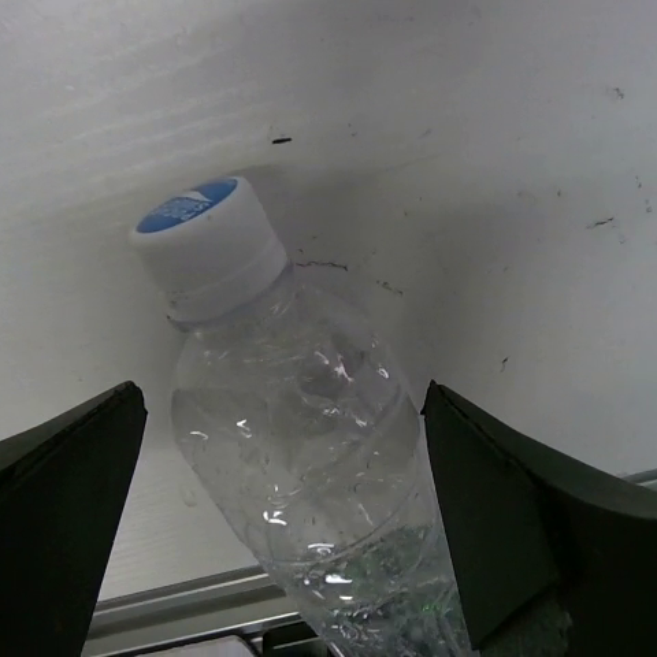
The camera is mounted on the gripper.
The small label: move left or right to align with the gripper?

Right

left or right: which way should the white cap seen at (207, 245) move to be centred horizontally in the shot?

Right

